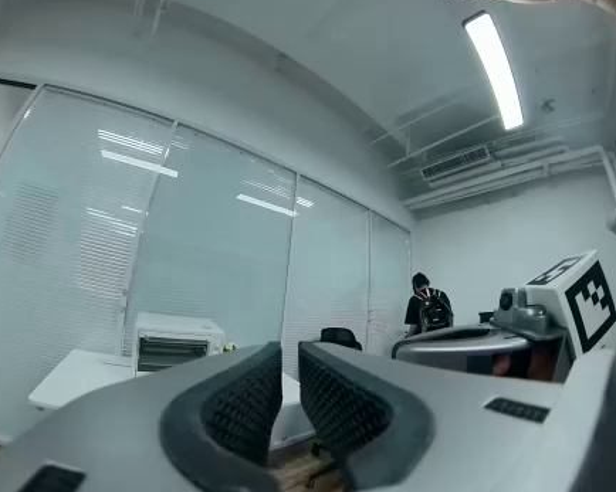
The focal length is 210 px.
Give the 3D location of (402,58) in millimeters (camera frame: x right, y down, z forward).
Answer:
(968, -1808, 1615)

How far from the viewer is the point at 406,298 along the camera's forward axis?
2.93 metres

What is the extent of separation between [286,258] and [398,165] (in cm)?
271.4

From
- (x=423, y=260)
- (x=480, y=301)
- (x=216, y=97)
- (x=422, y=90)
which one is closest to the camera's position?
(x=216, y=97)

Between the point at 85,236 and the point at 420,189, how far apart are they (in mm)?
4156

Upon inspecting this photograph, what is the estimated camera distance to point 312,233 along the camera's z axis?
6.211ft

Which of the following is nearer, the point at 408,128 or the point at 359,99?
the point at 359,99

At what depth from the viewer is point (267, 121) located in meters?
1.74

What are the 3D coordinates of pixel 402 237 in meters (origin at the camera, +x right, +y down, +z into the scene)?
(1.407, -0.122, 3.093)

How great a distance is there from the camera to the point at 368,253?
242.0 cm

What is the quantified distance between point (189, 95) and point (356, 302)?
240.3cm

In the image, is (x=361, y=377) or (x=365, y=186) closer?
(x=361, y=377)

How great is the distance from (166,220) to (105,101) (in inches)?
38.30

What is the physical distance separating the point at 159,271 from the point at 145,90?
1.31m

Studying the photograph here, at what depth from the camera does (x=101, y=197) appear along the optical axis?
34.58 inches

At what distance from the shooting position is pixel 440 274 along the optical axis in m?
2.99

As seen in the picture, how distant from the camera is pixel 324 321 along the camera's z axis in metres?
1.83

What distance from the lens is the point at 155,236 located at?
3.503 feet

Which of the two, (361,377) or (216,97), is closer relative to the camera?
(361,377)

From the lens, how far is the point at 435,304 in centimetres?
184.5

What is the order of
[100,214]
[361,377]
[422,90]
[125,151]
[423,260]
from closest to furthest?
[361,377], [100,214], [125,151], [422,90], [423,260]

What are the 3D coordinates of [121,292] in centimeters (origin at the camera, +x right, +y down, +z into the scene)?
(-100.7, 26.6, 90.4)

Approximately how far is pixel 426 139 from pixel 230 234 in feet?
9.65
